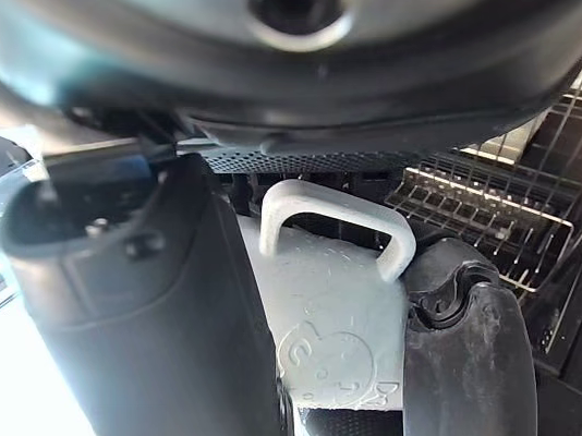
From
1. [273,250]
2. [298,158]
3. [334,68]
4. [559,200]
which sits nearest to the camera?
[334,68]

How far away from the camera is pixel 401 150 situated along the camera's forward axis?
0.203ft

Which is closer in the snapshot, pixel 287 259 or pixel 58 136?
pixel 58 136

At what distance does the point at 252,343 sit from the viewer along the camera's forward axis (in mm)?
80

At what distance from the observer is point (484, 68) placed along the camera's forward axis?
0.050 metres

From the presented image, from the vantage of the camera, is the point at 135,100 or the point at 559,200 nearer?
the point at 135,100

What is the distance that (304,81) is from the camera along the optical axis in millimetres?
52

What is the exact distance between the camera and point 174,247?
0.197 feet

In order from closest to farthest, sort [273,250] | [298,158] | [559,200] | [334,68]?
[334,68] → [298,158] → [273,250] → [559,200]

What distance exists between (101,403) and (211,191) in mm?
46

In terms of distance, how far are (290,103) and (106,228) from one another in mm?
36

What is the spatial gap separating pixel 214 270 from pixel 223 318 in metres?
0.011

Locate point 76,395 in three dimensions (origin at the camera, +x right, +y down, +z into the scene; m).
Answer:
(-0.041, 0.034, 0.064)

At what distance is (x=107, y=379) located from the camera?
6.2cm

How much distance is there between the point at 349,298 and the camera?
0.313ft

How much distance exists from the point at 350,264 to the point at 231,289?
0.040 meters

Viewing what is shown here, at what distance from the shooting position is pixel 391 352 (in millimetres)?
93

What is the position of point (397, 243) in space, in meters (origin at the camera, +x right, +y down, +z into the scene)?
(0.031, 0.008, 0.094)

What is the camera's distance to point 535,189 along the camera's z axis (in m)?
0.364

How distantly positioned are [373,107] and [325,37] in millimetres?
13

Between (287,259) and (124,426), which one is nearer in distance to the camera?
(124,426)

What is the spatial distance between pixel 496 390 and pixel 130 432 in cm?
9.1

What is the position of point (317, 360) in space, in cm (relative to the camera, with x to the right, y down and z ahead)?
(0.7, 4.0, 9.1)
